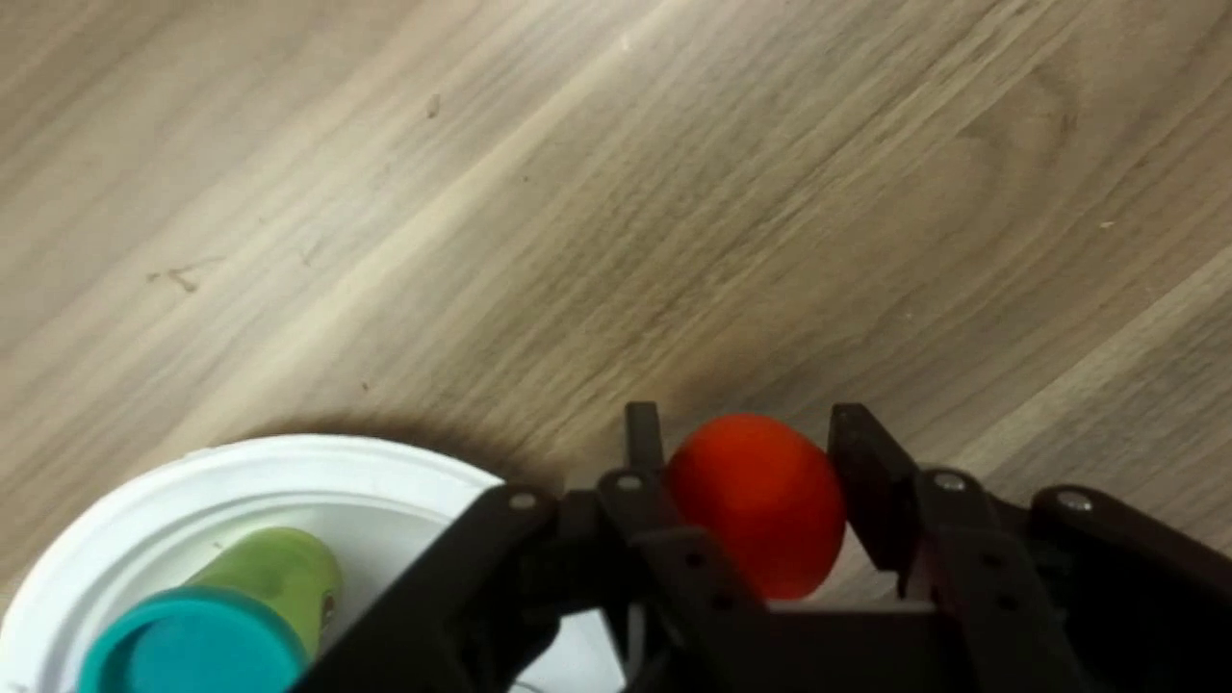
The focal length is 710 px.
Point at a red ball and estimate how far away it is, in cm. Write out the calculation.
Position in the image: (751, 477)
Endpoints: (700, 429), (833, 566)
Apparent span = √((833 − 700)² + (566 − 429)²) = 191 px
Physical span ≈ 4.1 cm
Distance = focal length × physical span / apparent span = 710 × 4.1 / 191 = 15.2 cm
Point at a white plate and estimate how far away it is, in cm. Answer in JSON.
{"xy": [366, 492], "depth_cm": 20.8}
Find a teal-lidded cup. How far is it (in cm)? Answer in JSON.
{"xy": [224, 633], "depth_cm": 16.5}
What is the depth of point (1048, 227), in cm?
20.1
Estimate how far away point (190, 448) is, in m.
0.213
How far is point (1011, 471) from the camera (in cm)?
21.5
